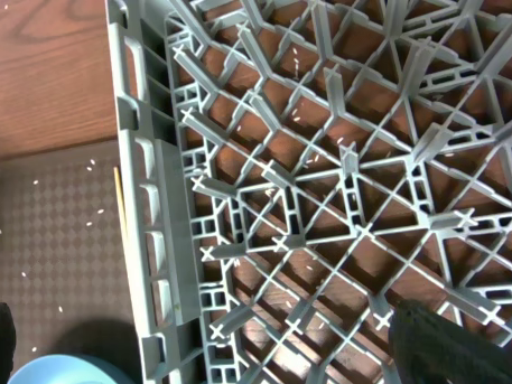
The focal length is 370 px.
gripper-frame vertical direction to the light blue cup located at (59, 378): down
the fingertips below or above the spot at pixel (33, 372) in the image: above
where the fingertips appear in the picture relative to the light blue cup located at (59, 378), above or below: above
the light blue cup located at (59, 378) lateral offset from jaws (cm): 16 to the left
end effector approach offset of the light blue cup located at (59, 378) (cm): 20
